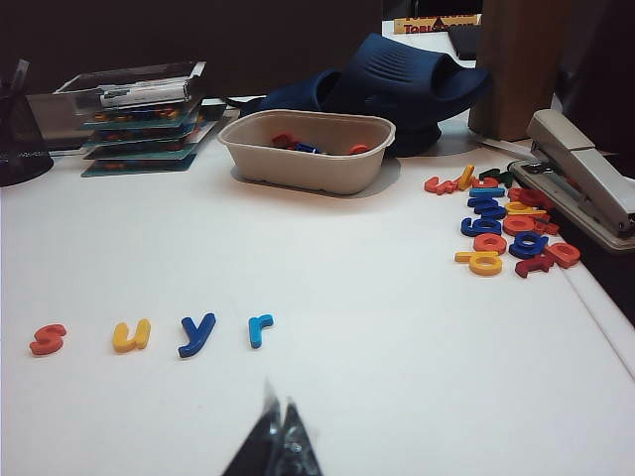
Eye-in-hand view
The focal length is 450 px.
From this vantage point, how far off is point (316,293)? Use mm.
Roughly 335 mm.
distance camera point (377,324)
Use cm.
It's 30.4 cm away.
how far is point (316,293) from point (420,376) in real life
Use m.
approx 0.101 m
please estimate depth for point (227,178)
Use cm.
Depth: 51.3 cm.
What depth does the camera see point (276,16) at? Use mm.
It's about 640 mm away.
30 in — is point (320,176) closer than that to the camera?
Yes
